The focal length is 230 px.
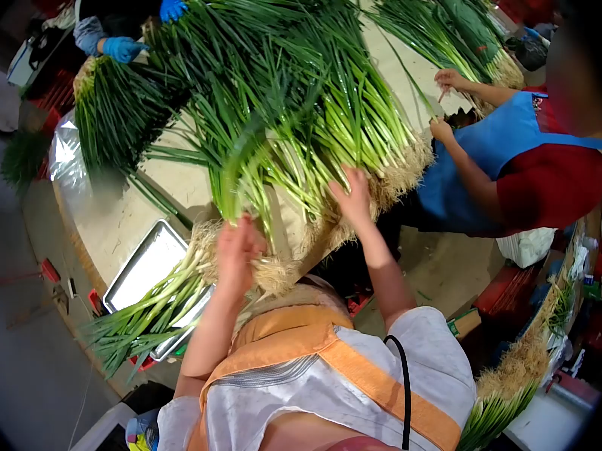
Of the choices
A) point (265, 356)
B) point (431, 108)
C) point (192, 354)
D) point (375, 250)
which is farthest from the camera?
point (431, 108)

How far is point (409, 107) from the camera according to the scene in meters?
0.668

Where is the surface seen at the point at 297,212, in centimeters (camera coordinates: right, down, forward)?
(-0.8, -3.6, 63.4)

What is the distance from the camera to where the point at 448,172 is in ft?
2.262

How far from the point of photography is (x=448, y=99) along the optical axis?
0.680 metres

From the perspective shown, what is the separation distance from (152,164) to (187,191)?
0.161m

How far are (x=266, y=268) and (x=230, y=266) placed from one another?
2.27 inches

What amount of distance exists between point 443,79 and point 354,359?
859 mm

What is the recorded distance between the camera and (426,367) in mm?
196

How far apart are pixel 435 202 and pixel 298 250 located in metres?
0.572

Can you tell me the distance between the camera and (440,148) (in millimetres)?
731

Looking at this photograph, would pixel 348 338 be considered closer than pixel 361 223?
Yes

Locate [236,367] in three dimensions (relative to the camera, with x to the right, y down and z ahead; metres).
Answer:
(-0.077, 0.174, 0.239)

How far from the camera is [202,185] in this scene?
60.6cm

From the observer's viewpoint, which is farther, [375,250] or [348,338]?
[375,250]

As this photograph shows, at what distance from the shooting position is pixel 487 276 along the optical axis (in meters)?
1.557

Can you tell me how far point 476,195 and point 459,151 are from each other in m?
0.128

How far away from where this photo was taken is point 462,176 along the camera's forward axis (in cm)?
54.1

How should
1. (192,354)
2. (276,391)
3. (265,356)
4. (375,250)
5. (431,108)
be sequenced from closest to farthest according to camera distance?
1. (276,391)
2. (265,356)
3. (192,354)
4. (375,250)
5. (431,108)

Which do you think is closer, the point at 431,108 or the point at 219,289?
the point at 219,289

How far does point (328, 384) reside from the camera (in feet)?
0.689

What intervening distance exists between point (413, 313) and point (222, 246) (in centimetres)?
32.0

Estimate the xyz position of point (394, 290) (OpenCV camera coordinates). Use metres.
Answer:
(0.177, 0.122, 0.401)
